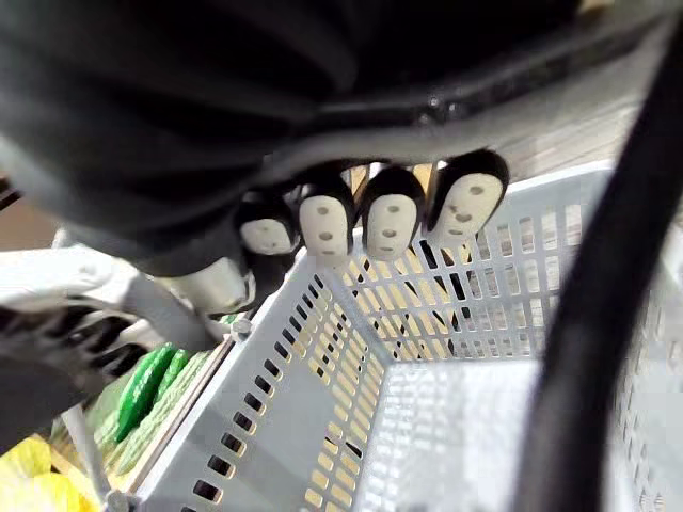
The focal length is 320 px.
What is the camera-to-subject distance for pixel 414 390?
344mm

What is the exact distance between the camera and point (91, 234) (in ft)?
0.21

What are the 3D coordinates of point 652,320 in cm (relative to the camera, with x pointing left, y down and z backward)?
(-18.3, 3.0, -18.3)

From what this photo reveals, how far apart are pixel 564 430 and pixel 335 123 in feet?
0.21

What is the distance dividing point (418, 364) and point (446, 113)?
1.092ft

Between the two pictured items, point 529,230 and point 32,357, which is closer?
point 32,357

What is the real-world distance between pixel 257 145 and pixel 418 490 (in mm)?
322

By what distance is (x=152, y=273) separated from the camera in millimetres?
80

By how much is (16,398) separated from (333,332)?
0.23 meters

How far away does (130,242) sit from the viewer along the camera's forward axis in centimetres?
6.7

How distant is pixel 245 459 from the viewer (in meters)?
0.28

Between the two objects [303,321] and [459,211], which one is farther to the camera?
[303,321]

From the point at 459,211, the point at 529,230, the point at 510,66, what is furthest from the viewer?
the point at 529,230

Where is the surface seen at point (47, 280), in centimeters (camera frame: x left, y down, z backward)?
(13.9, 0.5, -15.6)

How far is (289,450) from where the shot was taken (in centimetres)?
24.6

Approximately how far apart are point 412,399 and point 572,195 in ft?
0.78

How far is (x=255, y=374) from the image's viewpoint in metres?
0.24

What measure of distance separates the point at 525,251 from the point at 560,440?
230 mm

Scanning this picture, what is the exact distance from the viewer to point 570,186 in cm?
20.4

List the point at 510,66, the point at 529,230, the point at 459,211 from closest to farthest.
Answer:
the point at 510,66 < the point at 459,211 < the point at 529,230

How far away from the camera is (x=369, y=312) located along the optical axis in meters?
0.34

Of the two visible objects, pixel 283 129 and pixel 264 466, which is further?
pixel 264 466

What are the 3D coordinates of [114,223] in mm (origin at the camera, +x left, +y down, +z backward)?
(41, -9, -61)
